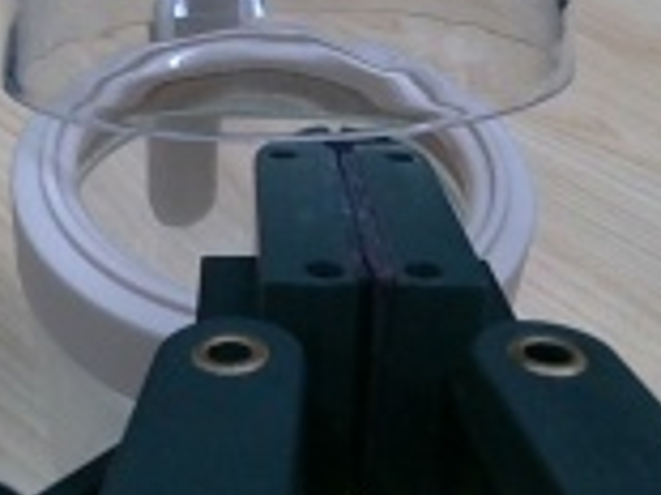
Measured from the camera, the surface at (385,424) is 3.2 inches away.
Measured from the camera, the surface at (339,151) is 4.2 inches away.
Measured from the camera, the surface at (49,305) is 4.8 inches away.
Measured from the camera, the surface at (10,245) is 9.8 inches away.
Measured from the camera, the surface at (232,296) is 3.5 inches away.
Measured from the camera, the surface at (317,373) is 3.2 inches away.
